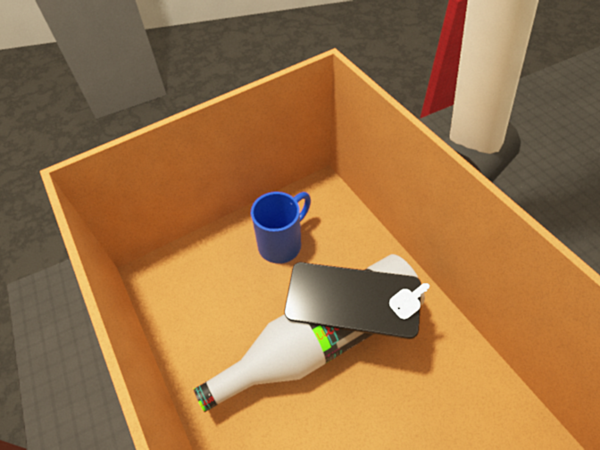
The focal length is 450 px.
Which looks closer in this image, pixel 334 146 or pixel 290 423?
pixel 290 423

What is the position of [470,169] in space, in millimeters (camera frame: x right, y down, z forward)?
(177, -58, 480)

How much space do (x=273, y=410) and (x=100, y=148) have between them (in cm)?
37.5

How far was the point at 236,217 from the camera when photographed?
0.723 metres

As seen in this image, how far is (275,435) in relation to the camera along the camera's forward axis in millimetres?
536

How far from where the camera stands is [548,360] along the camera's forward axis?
506 mm

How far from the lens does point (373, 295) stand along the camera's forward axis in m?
0.535

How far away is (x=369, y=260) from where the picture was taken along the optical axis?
671 mm

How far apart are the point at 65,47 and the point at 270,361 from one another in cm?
178.6

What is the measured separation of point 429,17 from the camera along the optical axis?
2.460 m

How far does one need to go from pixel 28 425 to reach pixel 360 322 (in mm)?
434

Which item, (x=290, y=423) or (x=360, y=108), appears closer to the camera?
(x=290, y=423)

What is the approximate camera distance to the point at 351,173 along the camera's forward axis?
28.40 inches

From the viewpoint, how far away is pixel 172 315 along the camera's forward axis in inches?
24.69

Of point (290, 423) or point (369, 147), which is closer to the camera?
point (290, 423)

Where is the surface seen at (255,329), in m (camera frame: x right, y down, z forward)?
(-0.060, 0.143, 0.613)

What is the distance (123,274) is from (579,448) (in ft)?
2.036

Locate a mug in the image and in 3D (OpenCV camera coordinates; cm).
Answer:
(276,217), at (-3.6, -1.1, 68.4)

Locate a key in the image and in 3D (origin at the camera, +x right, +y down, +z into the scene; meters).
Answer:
[407, 302], at (0.121, 0.087, 0.519)

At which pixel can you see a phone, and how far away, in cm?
(350, 299), 53.6 cm
